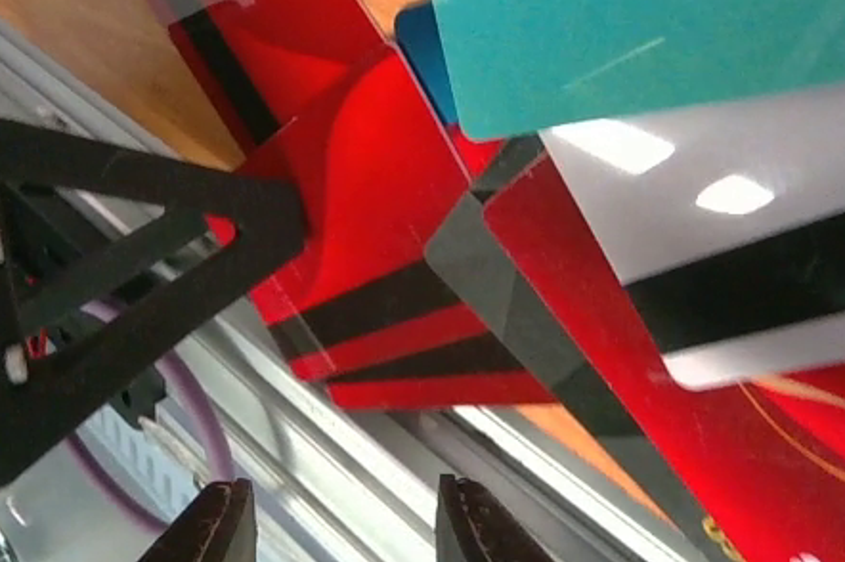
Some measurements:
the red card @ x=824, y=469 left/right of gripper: Right
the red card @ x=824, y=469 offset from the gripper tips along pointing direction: 0.9 cm
